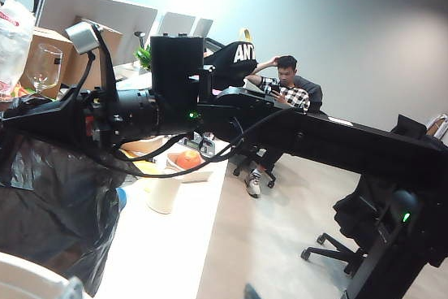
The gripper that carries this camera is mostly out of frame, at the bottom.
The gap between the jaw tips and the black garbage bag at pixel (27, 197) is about 13.3in.
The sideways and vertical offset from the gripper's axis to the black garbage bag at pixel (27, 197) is 6.7in to the left and 6.0in down.
